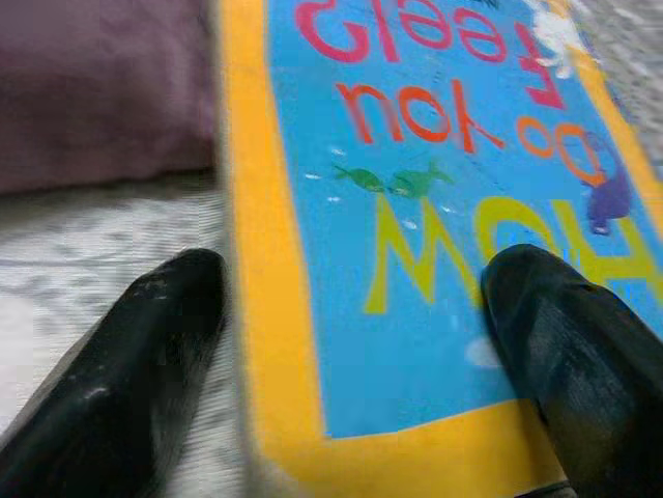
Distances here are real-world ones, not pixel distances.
Going straight from the spot at (438, 153) to the spot at (85, 65) covers 84 millimetres.
Going straight from the spot at (297, 92) to the spot at (558, 305) covers 74 millimetres.
Going straight from the spot at (438, 21) to the spot at (282, 201) covers 96 millimetres.
